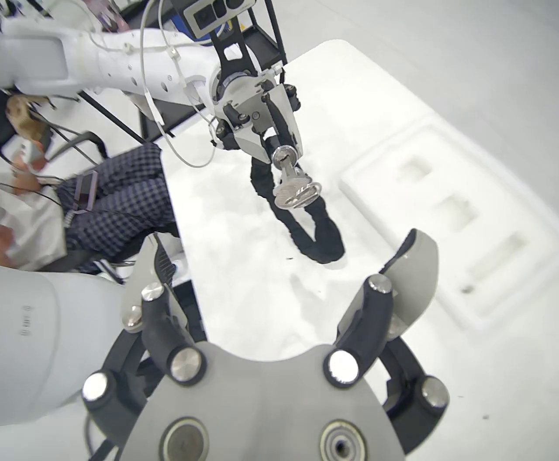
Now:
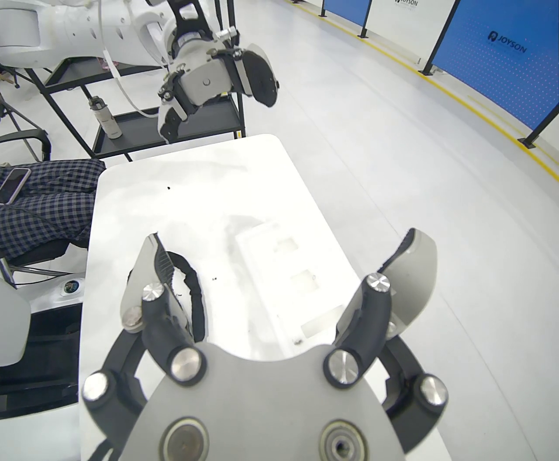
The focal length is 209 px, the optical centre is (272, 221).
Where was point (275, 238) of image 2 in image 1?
[394, 165]
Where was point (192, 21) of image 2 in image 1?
moved
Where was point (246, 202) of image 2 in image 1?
[333, 132]
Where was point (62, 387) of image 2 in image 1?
hidden
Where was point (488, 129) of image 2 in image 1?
out of view
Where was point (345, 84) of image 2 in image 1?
out of view
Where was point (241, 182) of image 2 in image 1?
[316, 110]
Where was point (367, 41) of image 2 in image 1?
out of view
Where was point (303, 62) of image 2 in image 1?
out of view
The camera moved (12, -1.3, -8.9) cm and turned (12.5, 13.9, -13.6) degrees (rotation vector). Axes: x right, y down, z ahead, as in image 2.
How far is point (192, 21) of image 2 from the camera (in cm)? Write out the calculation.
In image 1: it moved, so can't triangulate
Depth ≈ 24.6 cm
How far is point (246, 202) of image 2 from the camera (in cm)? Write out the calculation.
In image 1: (333, 132)
Lens distortion: small
Corrected for the turn = (333, 132) rotated by (-12.5, -13.9, 13.6) degrees = (291, 194)
Disparity in x = 291 - 246 = 45 px
Pixels from centre = 291 - 272 = 19 px
Depth = (focal length * move right - pixels from centre * move ahead) / disparity = (209 * 12 - 19 * (-8.9)) / 45 = (2508 - (-169.1)) / 45 = 2677.1 / 45 = 59.5 cm
